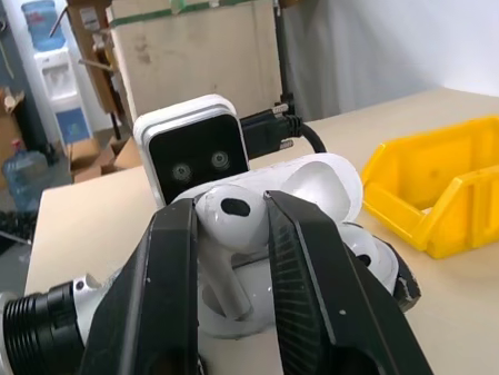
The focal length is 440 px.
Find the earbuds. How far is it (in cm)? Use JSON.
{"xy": [235, 209], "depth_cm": 9.6}
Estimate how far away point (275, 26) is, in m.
1.123
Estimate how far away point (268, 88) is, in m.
1.182
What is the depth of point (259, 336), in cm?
10.5
